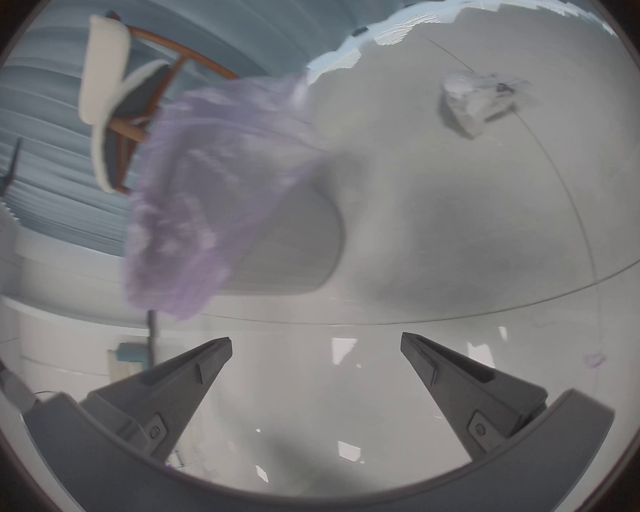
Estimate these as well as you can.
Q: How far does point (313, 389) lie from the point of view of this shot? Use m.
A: 0.260 metres
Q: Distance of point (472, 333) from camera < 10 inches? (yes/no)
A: yes
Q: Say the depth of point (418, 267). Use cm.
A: 20.3 centimetres
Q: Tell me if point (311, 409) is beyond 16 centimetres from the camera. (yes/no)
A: yes
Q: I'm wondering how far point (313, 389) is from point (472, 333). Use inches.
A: 9.5 inches
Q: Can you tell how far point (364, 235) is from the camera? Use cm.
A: 25.8 centimetres
